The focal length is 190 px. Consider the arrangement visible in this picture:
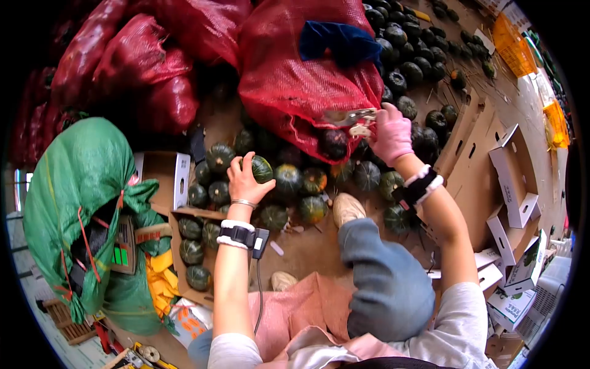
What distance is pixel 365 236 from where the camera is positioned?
372 mm

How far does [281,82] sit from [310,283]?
0.639 meters

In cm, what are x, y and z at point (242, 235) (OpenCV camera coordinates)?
(-10.0, 10.0, 37.3)

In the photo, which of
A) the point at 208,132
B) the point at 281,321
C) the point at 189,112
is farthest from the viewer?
the point at 208,132

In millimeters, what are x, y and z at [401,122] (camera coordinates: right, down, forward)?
(226, -132, 323)

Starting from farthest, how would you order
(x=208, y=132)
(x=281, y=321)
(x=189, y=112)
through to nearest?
(x=208, y=132) > (x=189, y=112) > (x=281, y=321)

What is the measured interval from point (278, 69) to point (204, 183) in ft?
1.548

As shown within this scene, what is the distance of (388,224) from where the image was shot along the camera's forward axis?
0.578m

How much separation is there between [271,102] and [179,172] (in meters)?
0.462

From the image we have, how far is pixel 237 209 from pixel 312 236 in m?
0.335

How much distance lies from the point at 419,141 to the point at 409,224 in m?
0.292

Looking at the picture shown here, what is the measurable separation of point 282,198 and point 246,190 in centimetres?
22.6

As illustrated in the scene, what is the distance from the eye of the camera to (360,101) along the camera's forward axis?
42.5 cm

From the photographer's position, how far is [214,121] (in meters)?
0.699

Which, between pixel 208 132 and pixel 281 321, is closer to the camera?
pixel 281 321

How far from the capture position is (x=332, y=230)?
24.99 inches

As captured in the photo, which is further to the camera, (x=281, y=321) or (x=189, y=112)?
(x=189, y=112)

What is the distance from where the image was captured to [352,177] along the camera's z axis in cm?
60.3

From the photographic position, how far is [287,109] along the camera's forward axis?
46.9 centimetres

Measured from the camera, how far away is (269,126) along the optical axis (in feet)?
1.805

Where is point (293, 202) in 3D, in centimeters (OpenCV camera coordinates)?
(0.9, 5.4, 64.4)

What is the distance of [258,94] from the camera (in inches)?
20.08
